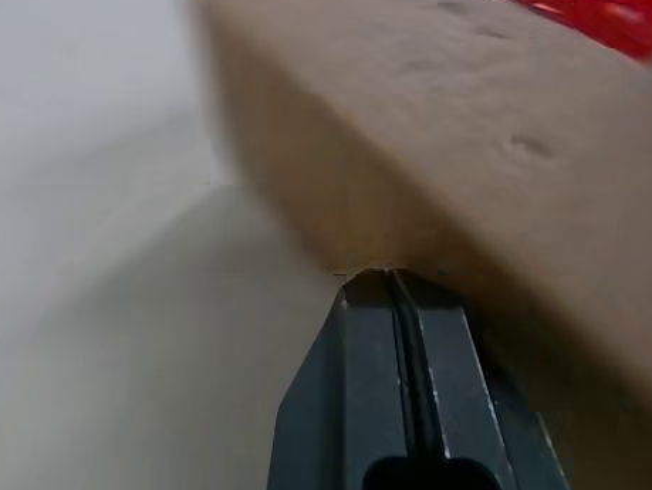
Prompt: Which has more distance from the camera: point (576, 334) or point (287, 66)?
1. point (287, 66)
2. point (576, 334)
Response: 1. point (287, 66)

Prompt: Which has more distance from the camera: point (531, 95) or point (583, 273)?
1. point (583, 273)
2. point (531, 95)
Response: 2. point (531, 95)

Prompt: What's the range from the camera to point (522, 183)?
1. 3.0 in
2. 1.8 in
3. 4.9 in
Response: 1. 3.0 in

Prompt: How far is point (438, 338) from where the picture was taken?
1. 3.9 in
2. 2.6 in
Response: 2. 2.6 in

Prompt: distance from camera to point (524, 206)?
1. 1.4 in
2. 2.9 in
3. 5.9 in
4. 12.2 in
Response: 2. 2.9 in

